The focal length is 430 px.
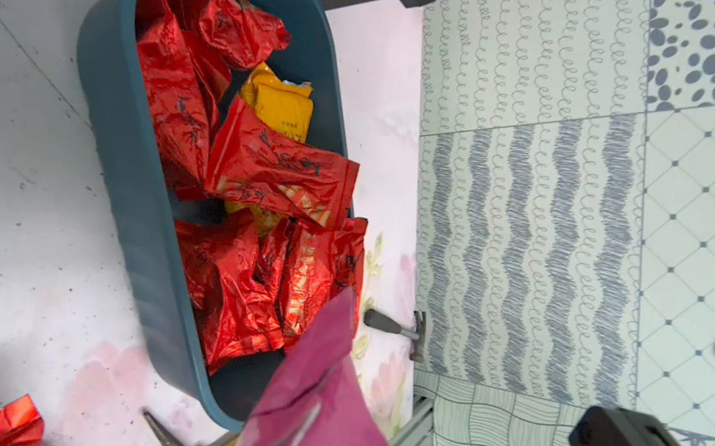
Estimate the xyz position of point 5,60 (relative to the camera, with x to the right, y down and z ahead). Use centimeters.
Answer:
(-16.2, -7.0, 18.6)

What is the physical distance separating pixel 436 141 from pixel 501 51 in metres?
0.148

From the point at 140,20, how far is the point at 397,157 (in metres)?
0.395

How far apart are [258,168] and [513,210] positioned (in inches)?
19.04

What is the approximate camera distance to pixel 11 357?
0.620 ft

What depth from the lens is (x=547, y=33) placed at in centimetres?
62.8

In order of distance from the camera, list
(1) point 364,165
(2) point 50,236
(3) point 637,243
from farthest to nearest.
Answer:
(3) point 637,243 → (1) point 364,165 → (2) point 50,236

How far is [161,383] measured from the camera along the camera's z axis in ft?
0.854

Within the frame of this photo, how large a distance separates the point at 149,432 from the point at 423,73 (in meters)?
0.624

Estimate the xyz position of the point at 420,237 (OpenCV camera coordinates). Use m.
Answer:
(0.098, 0.022, 0.712)

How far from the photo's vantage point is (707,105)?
1.773 ft

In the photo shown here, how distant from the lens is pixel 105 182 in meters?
0.227

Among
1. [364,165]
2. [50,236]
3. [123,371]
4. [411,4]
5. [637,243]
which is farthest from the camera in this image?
[637,243]

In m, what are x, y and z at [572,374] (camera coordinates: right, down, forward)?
(0.284, 0.192, 0.605)

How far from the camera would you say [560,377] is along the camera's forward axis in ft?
2.004

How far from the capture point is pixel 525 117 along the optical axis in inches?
25.17

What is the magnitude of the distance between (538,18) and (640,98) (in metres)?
0.167

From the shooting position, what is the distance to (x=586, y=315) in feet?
1.958

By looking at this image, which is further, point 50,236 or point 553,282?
point 553,282

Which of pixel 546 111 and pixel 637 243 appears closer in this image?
pixel 637 243

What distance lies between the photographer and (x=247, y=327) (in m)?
0.272

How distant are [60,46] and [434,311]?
599mm

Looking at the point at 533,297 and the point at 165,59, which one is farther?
the point at 533,297
